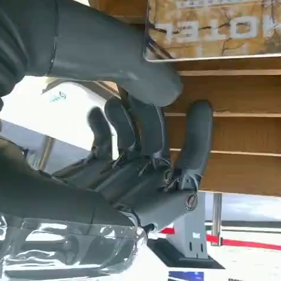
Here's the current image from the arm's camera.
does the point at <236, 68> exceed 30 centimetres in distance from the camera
no
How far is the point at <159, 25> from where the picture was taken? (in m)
I'd estimate 0.10 metres.
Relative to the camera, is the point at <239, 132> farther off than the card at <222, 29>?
yes
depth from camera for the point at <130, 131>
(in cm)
I'd say 16 centimetres.
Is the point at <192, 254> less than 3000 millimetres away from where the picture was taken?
yes
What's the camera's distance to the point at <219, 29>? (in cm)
9 centimetres from the camera.
